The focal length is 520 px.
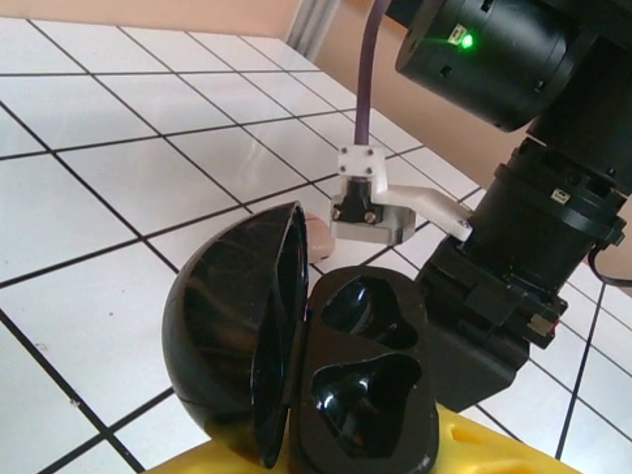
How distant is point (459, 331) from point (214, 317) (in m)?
0.19

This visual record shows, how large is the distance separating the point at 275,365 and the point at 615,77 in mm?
205

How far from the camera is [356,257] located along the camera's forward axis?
433mm

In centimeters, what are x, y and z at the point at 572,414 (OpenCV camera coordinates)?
(20.3, 14.1, 39.0)

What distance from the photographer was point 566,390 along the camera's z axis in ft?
1.36

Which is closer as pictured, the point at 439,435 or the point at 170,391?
the point at 439,435

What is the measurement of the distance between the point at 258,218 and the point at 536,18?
6.61 inches

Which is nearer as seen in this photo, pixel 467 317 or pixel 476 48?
pixel 476 48

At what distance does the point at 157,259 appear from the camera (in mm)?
335

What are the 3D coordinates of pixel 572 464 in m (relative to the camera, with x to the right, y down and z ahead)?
(0.181, 0.160, 0.346)

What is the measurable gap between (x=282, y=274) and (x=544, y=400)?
382mm

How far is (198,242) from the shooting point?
0.36m

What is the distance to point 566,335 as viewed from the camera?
0.48 meters

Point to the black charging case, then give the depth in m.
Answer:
[364,390], 0.078 m

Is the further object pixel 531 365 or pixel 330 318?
pixel 531 365

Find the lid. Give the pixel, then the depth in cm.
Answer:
[235, 331], 6.4 cm

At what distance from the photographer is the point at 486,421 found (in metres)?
0.34

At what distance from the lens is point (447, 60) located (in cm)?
20.4

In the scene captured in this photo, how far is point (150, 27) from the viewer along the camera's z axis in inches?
24.83
